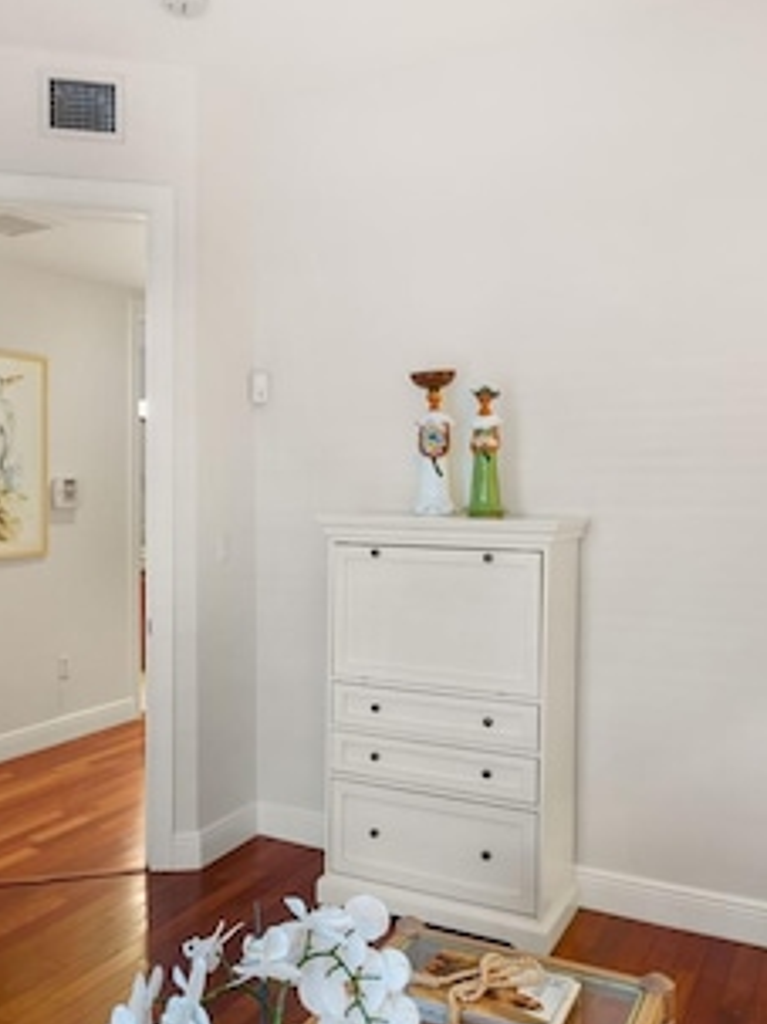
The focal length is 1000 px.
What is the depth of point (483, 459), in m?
2.98
